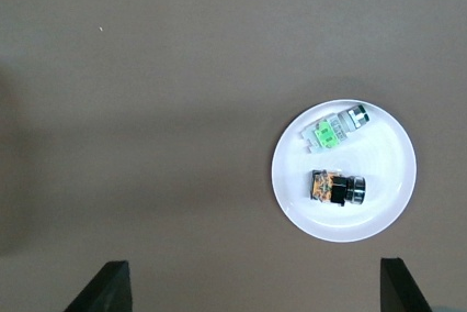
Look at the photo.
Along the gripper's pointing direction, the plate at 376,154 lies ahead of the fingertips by 0.38 m.
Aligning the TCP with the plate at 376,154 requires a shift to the right.
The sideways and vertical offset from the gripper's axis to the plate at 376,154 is 0.14 m right and 0.04 m down.
